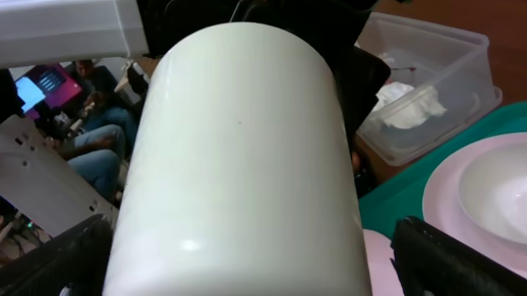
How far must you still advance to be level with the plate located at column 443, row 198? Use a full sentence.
Along where the gripper points, the separation between its tips and the plate located at column 443, row 198 is 9.3 inches.
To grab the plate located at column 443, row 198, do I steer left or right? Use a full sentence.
Relative to the end effector, the plate located at column 443, row 198 falls on the right.
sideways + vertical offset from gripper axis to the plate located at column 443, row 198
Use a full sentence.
In the gripper's own frame, pointing the fingers straight at the plate located at column 443, row 198 calls for a shift of 8.7 inches right and 7.1 inches down.
